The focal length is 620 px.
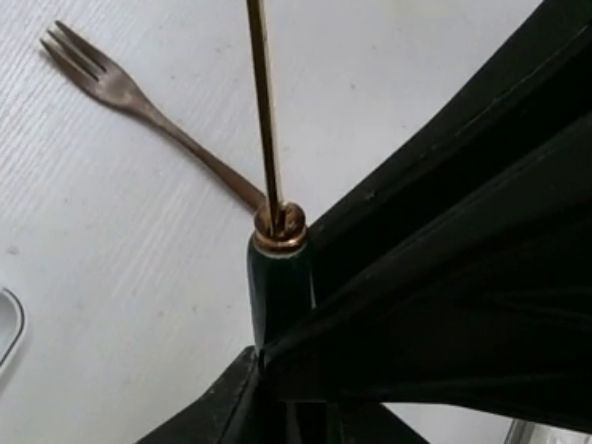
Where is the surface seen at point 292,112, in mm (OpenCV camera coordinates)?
(-2, -69, 407)

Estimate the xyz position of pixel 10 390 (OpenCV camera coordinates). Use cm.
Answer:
(-14.9, 8.8, 32.2)

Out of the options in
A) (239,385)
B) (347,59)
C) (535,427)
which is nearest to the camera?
(239,385)

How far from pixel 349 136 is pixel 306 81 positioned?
0.045 metres

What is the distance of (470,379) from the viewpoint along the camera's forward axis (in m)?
0.100

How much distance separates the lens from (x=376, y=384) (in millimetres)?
102

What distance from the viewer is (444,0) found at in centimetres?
46.7

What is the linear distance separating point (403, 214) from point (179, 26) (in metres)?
0.315

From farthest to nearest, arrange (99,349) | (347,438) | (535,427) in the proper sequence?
(535,427)
(99,349)
(347,438)

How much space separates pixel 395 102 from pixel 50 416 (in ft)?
0.971

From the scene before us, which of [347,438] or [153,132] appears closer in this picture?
[347,438]

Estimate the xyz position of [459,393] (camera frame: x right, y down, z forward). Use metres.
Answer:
(0.027, 0.029, 0.100)

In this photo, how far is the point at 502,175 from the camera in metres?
0.083

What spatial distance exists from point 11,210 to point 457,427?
1.071 feet

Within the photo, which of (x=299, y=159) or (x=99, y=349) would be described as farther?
(x=299, y=159)

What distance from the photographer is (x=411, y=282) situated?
0.086m

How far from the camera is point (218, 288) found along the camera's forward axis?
375 mm

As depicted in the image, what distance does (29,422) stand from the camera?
1.063 feet

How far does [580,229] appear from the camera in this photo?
76 mm

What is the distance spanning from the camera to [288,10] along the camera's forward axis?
41.3cm

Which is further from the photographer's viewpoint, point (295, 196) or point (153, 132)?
point (295, 196)

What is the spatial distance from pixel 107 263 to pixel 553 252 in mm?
303

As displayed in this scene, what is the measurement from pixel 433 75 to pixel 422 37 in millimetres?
28
